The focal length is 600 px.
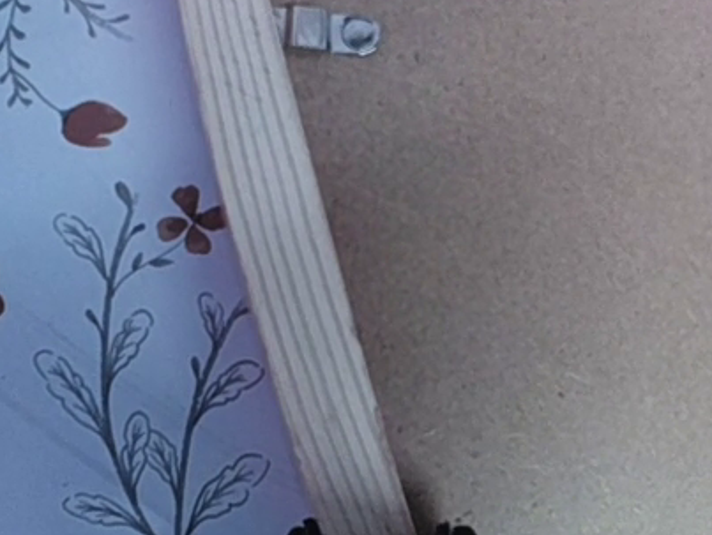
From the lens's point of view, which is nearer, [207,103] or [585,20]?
[207,103]

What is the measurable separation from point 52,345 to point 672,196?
0.400 ft

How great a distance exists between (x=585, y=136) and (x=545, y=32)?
22 mm

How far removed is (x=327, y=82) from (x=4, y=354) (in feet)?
0.248

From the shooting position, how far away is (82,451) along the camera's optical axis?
9.7 centimetres

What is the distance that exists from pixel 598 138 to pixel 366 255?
0.166 ft

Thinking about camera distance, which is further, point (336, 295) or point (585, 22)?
point (585, 22)

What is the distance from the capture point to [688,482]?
10.9cm

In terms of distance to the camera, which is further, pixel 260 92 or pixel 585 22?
pixel 585 22

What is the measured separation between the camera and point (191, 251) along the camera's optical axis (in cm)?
10.3

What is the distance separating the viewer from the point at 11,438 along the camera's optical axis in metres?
0.094

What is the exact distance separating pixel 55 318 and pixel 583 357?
0.096m

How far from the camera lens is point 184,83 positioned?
0.342 feet

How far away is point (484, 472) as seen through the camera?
4.09 inches

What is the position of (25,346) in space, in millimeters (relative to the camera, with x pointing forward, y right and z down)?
(96, -59, 14)

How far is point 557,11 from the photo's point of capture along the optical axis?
108 mm

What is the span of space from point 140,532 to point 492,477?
0.214ft

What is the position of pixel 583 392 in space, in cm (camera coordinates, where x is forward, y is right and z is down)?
(10.6, 4.3, 2.4)

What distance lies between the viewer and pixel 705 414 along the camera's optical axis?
0.110 m

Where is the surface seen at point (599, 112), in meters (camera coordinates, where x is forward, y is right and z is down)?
(0.108, 0.048, -0.030)

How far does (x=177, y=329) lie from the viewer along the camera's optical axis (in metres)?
0.102
